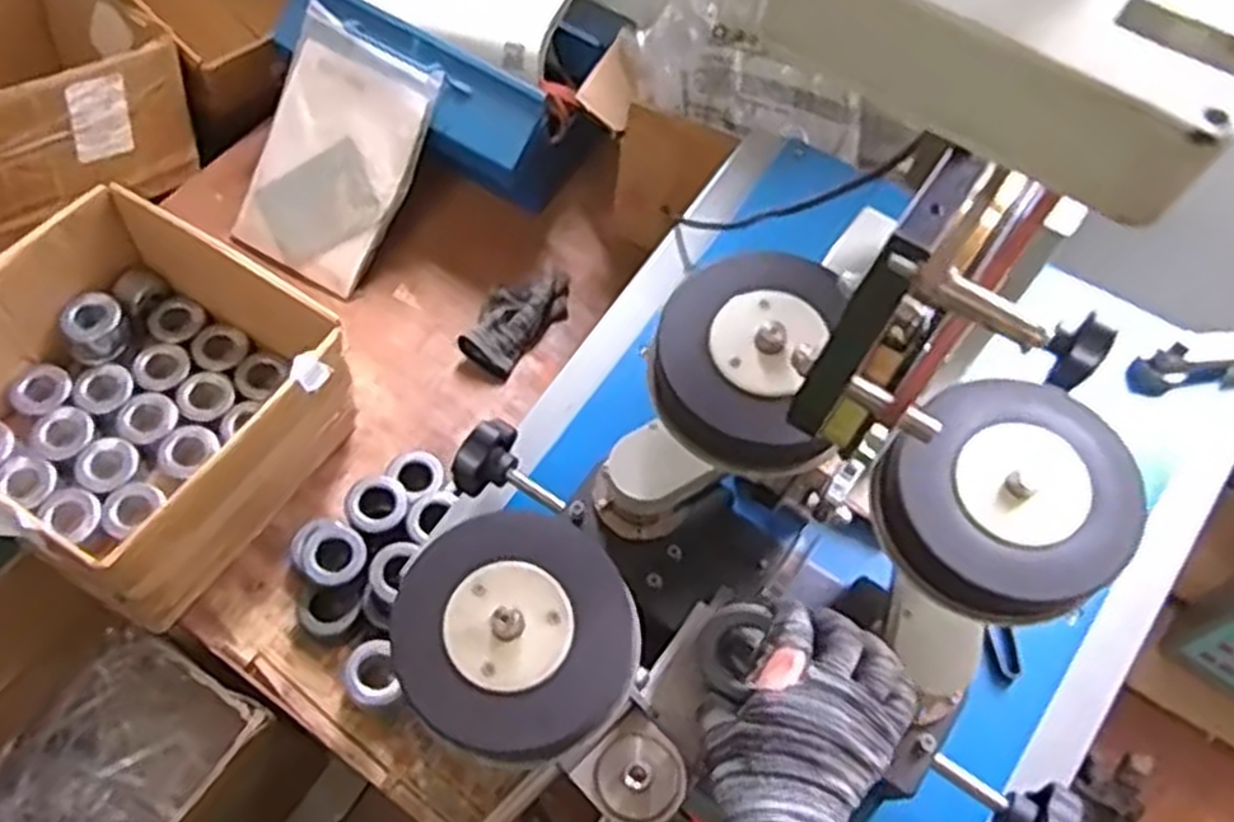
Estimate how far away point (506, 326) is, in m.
1.070
